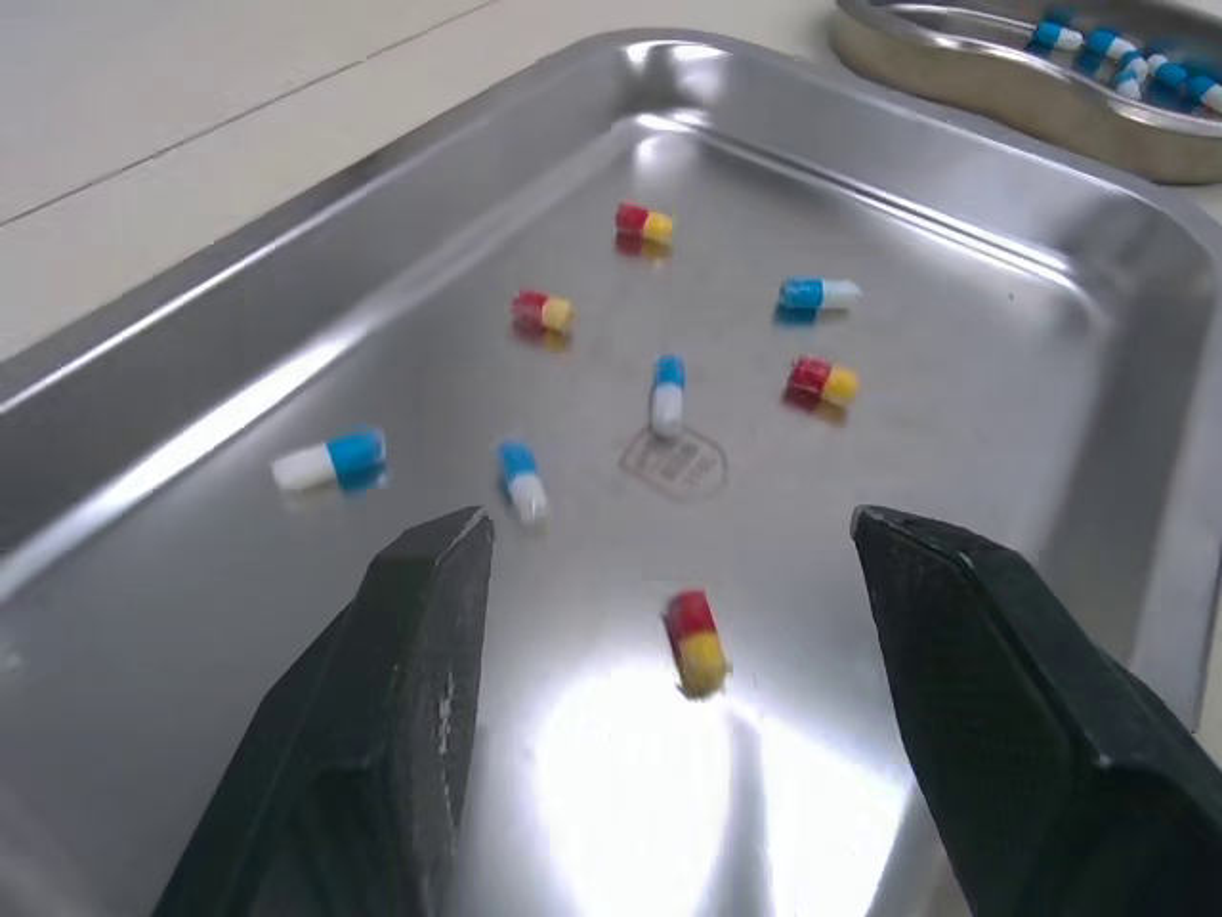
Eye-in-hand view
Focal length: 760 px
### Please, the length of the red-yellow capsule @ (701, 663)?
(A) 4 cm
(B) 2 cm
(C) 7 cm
(B)

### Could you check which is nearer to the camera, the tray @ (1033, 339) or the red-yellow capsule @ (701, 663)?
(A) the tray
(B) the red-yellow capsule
(B)

